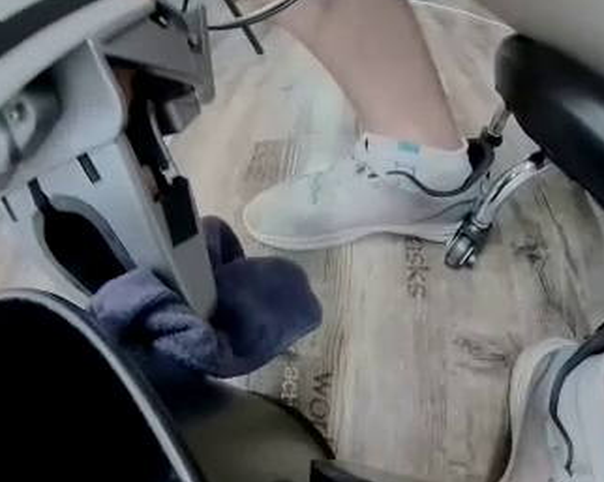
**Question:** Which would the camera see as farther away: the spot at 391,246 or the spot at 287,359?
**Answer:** spot at 391,246

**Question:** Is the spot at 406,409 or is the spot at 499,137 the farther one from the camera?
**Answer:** spot at 499,137

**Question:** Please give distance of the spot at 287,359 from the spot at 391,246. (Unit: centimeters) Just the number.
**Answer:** 19.5

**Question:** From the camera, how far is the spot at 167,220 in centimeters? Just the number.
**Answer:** 10.4

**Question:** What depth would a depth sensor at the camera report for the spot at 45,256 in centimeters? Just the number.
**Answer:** 11.4

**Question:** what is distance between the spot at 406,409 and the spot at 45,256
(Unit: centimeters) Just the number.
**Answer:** 31.7

